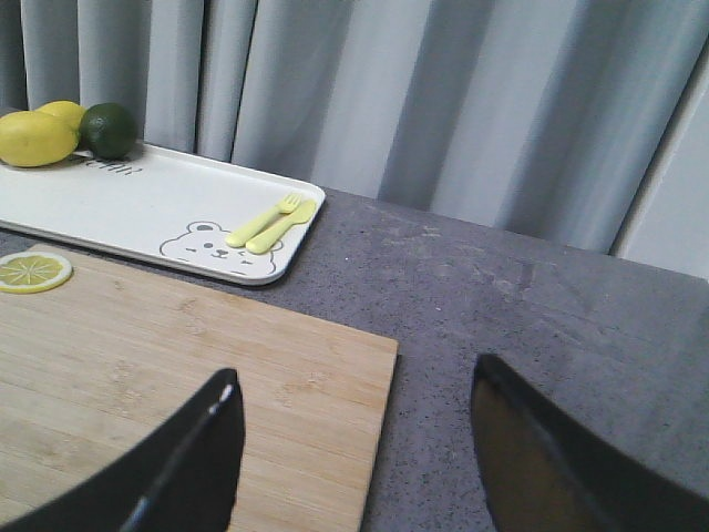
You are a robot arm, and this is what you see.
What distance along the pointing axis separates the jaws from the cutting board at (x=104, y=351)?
22.9 cm
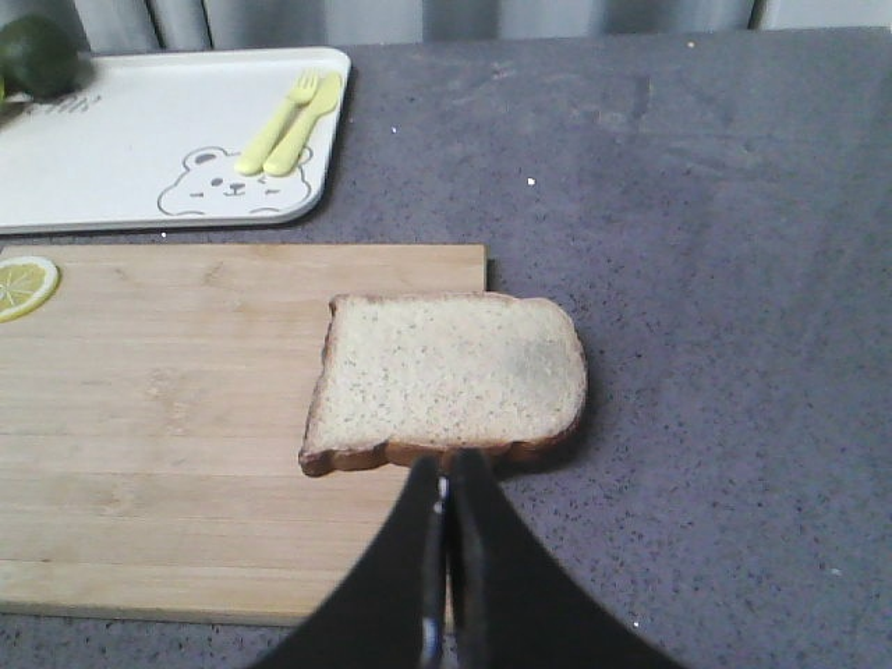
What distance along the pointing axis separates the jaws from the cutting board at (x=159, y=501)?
17.6 cm
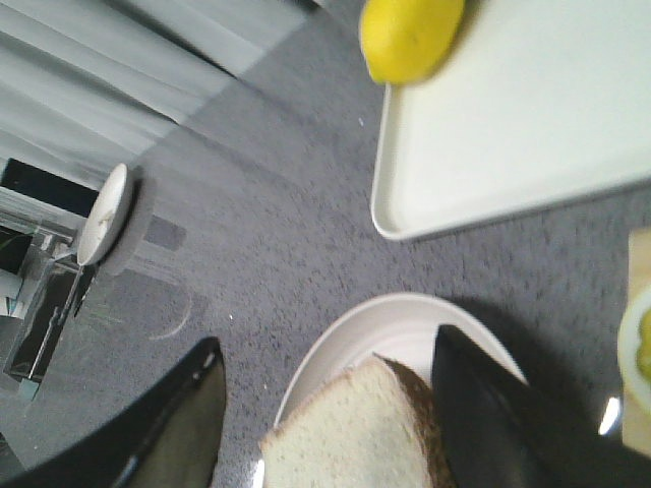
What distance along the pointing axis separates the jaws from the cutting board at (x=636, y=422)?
4.5 cm
